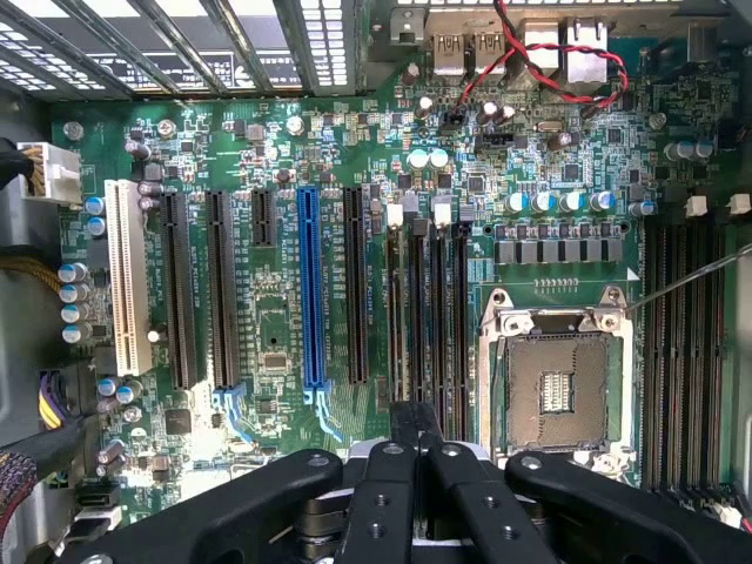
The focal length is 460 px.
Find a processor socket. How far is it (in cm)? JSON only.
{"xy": [558, 382], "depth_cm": 22.5}
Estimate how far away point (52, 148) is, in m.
0.190
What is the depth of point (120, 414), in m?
0.220
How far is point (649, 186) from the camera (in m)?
0.221
